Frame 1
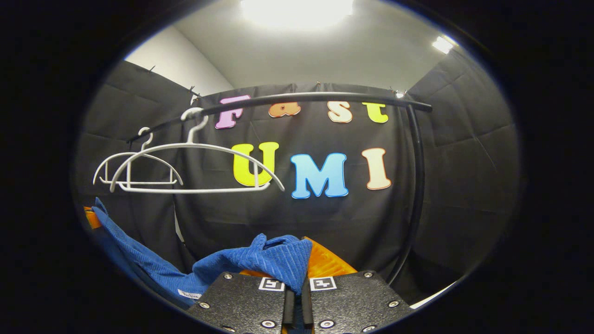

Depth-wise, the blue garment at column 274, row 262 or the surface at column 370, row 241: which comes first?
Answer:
The blue garment at column 274, row 262.
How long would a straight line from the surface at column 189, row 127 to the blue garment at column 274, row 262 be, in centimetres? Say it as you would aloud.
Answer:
One hundred twenty-two centimetres.
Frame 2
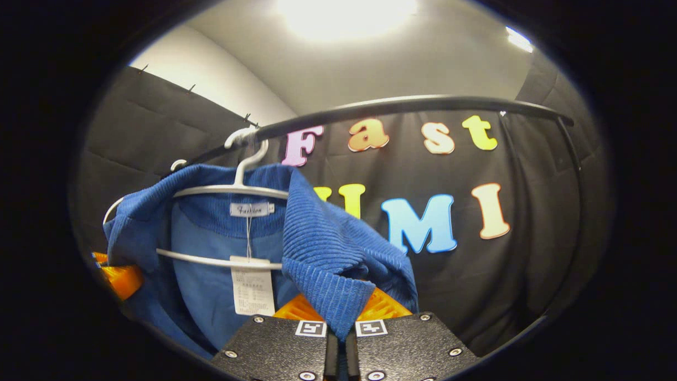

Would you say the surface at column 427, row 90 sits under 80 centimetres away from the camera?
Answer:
Nope.
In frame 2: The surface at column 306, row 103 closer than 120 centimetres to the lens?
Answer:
Nope.
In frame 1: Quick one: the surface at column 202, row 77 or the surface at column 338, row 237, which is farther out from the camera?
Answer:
The surface at column 202, row 77.
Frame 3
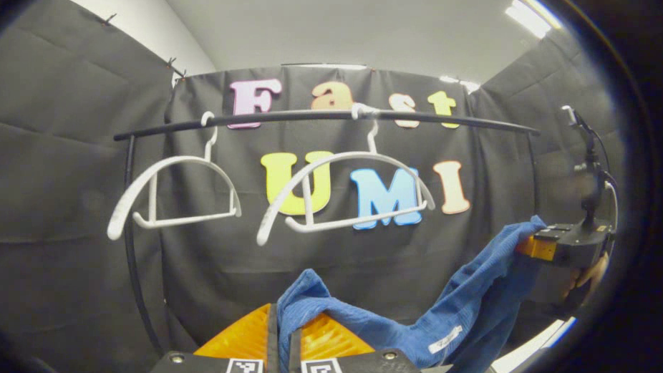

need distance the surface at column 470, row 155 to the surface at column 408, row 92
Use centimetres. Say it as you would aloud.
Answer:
Fifty-nine centimetres.
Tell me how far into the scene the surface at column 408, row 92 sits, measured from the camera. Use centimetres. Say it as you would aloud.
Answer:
One hundred thirty-four centimetres.
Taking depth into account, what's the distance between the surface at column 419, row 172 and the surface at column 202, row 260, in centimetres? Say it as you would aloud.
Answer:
One hundred nineteen centimetres.
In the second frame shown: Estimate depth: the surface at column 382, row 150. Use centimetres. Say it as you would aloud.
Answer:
Eighty-eight centimetres.
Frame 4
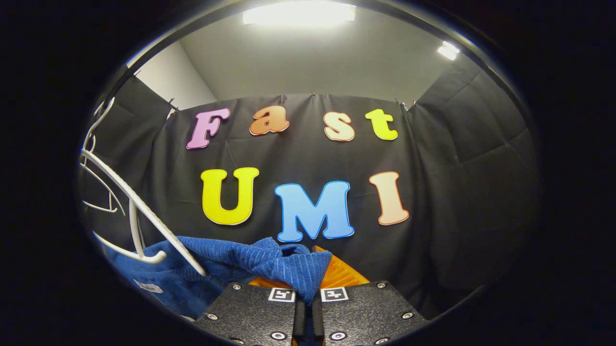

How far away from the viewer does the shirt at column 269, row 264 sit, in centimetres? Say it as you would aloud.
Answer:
Nine centimetres.
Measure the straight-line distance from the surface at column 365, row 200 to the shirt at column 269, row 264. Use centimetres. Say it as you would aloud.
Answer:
Sixty-five centimetres.
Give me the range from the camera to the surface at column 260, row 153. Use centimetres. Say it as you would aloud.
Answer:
Seventy-one centimetres.
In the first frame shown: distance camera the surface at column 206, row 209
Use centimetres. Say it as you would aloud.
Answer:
Seventy-three centimetres.
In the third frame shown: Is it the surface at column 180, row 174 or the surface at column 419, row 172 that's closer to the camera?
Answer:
The surface at column 180, row 174.
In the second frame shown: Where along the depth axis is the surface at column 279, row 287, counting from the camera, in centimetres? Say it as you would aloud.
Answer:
Seventeen centimetres.
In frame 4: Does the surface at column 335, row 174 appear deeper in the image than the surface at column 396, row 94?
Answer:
Nope.
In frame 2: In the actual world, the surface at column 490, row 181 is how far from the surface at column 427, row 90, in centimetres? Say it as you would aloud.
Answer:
Two hundred centimetres.
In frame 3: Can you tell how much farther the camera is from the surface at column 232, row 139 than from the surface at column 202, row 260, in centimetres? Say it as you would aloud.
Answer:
Seventeen centimetres.
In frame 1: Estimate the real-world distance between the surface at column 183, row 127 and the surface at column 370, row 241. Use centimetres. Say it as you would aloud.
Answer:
One hundred sixty-one centimetres.
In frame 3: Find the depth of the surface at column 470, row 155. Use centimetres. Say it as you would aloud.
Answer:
One hundred twenty centimetres.
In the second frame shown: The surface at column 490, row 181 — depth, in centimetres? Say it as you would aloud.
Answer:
Sixty-four centimetres.
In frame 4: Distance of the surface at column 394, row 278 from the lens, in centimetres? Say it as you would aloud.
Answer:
Forty-nine centimetres.
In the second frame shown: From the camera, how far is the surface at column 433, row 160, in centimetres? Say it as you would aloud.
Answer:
Seventy-nine centimetres.
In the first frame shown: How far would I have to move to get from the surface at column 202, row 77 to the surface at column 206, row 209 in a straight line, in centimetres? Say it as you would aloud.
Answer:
Two hundred seven centimetres.
